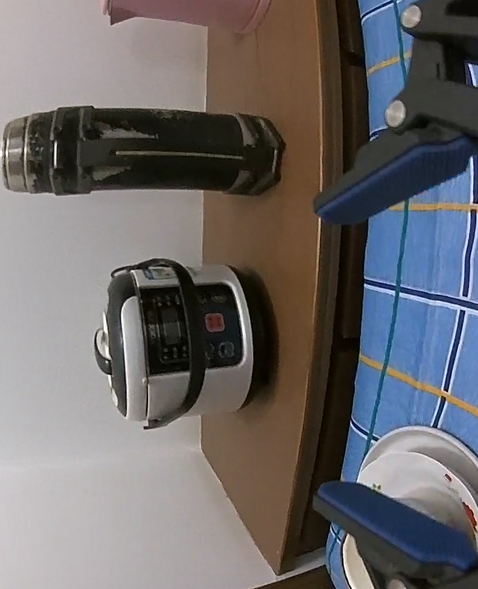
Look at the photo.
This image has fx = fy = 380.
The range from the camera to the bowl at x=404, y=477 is twenty-nine centimetres.
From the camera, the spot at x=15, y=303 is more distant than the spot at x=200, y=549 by twelve centimetres.
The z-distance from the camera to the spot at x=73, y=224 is sixty-six centimetres.
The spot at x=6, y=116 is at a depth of fifty-seven centimetres.
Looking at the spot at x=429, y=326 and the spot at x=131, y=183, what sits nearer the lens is the spot at x=429, y=326.
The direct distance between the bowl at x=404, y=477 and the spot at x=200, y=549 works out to forty centimetres.
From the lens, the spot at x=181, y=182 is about forty-five centimetres away.
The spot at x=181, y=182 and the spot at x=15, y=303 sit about forty-three centimetres from each other.
